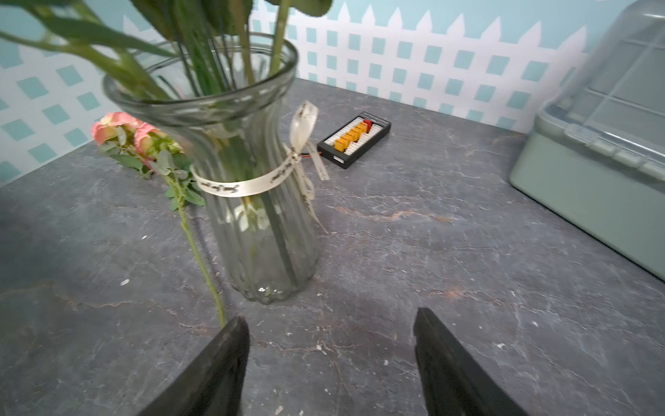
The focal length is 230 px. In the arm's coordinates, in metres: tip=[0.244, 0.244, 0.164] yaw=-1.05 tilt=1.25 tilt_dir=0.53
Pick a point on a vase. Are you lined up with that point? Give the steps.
Vase: at (222, 127)
Where the gripper would land if it went straight down: (332, 397)
Error right in the picture ≈ -0.055 m
Error up in the picture ≈ 0.082 m
Picture right, in the arm's axes = (cos(yaw), sin(yaw)) = (cos(-1.05), sin(-1.05)) = (0.498, -0.867)
Picture up, in the arm's axes = (-sin(yaw), cos(yaw)) = (0.867, 0.498)
Move = error right · picture right + error up · picture up = -0.055 · (0.498, -0.867) + 0.082 · (0.867, 0.498) = (0.044, 0.089) m
New position = tip + move = (0.244, 0.244) + (0.044, 0.089) = (0.288, 0.333) m
Length of the move = √(0.044² + 0.089²) = 0.099 m
Lined up (within 0.02 m)? 0.099 ≥ 0.02, so no
